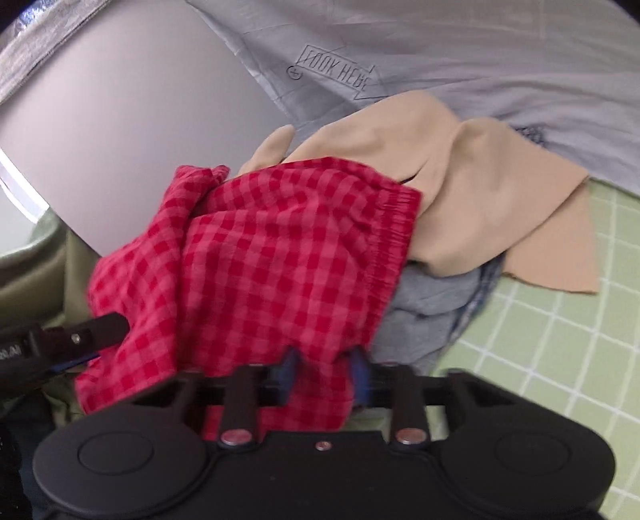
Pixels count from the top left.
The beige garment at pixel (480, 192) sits 21.2 centimeters from the camera.
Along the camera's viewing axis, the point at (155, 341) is 12.0 centimeters out.
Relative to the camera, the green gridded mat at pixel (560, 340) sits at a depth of 16.0 centimeters.
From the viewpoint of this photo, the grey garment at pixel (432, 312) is 19.7 centimeters away.
